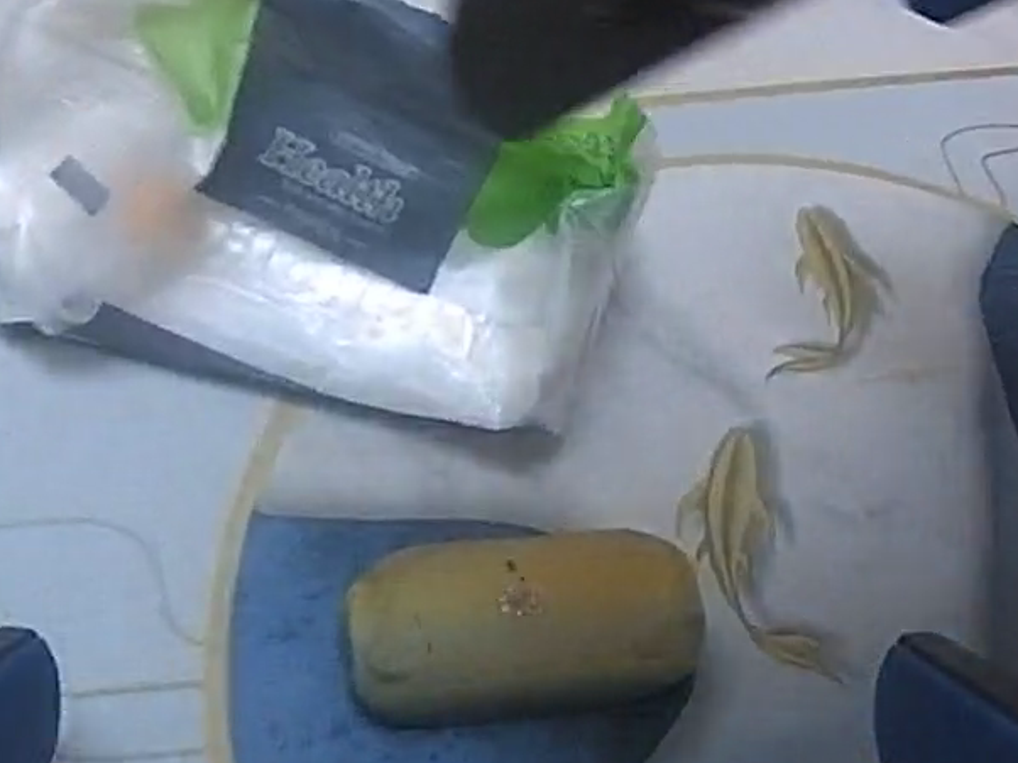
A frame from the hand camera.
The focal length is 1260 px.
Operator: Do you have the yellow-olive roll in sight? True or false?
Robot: True.
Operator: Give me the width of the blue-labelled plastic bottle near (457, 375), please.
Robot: I don't see the blue-labelled plastic bottle anywhere in the frame.
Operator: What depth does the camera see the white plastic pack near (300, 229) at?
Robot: The distance between the lens and the white plastic pack near (300, 229) is 20.4 cm.
